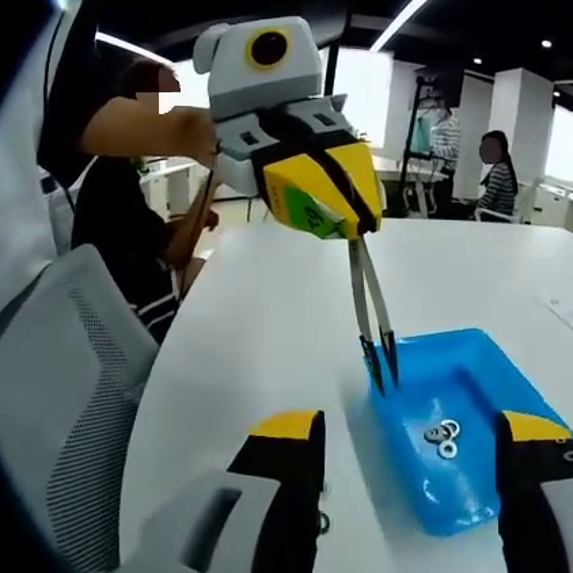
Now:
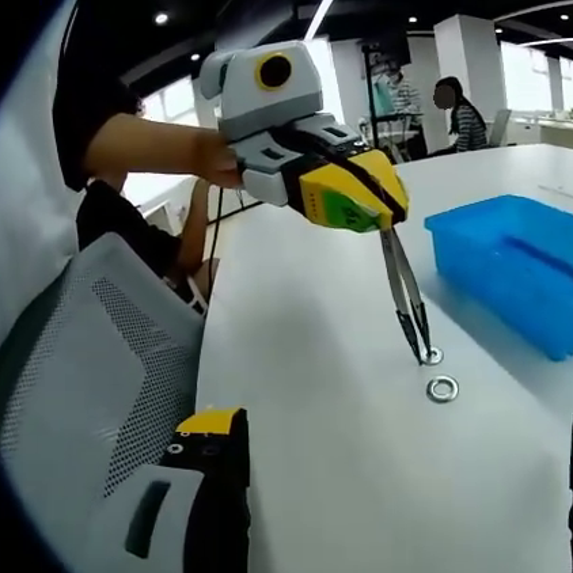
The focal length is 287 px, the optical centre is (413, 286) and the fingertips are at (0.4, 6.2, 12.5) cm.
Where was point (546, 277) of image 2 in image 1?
[478, 433]
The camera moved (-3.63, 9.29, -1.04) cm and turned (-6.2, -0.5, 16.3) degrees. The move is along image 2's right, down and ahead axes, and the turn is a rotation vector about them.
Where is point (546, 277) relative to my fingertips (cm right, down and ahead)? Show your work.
Match in image 1: (478, 433)
Lens distortion: too large to triangulate
Depth ≈ 24.3 cm
Right of the camera ≈ 12.2 cm
Down from the camera ≈ -0.8 cm
Offset = (right, down, depth) − fingertips = (12.2, -0.8, 24.3) − (0.4, 6.2, 12.5) = (11.8, -7.0, 11.8) cm
If I closed now, would that point be between the fingertips? no
